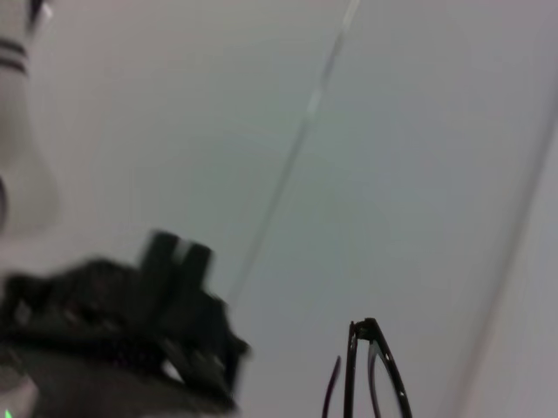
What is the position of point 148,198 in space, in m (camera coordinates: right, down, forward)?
(-0.177, -0.015, 0.688)

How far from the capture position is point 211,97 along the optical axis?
0.711 m

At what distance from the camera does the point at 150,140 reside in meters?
0.693

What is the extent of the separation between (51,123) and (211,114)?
198mm

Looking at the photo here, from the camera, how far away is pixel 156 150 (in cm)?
69.3

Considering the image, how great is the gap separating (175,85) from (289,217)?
231 mm

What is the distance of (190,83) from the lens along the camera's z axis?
707 mm

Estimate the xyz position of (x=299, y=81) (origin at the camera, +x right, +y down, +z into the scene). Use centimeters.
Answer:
(2.0, -18.0, 73.7)

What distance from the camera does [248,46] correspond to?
2.382 feet

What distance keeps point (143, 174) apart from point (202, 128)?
9.9cm

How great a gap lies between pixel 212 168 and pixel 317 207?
15.3 cm

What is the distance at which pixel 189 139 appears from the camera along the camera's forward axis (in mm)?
702

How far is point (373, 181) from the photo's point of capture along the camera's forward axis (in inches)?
29.42

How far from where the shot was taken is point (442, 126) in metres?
0.775
